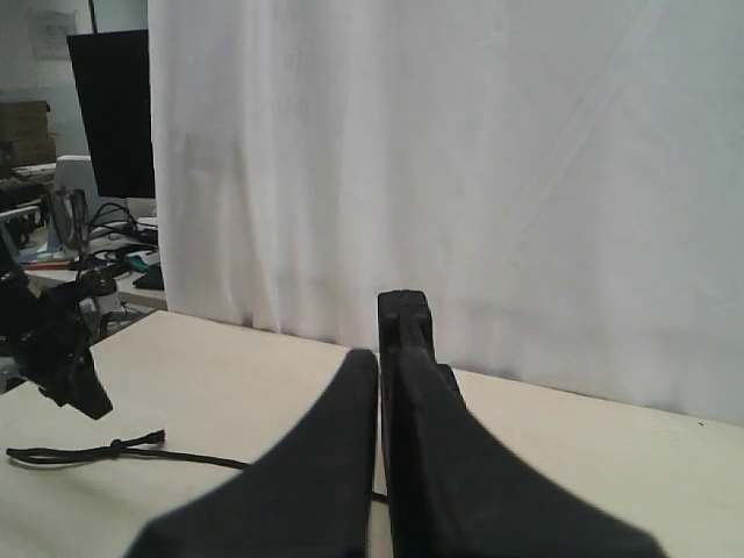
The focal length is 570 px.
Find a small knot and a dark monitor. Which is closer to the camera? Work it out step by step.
Small knot: at (117, 446), depth ≈ 75.0 cm
Dark monitor: at (109, 61), depth ≈ 129.3 cm
Depths: 75.0 < 129.3
Closer to the camera: small knot
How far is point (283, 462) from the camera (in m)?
0.073
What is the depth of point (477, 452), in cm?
7.7
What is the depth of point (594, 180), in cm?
75.7
